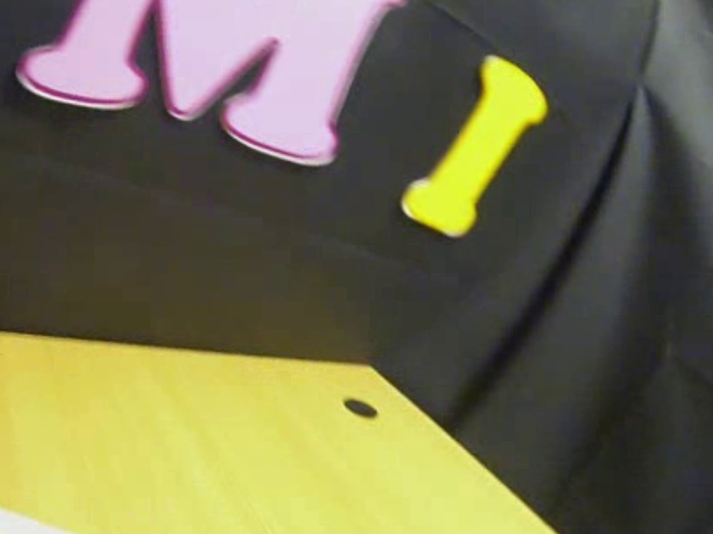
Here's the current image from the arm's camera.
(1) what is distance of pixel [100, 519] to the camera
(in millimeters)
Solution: 370 mm
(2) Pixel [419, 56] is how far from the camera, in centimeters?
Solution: 61.6 cm
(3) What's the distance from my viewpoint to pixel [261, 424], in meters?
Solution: 0.633 m
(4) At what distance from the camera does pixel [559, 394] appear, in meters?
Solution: 0.990 m
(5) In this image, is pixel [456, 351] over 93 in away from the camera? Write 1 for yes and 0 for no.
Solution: 0
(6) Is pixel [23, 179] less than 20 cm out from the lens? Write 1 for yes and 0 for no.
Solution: 0
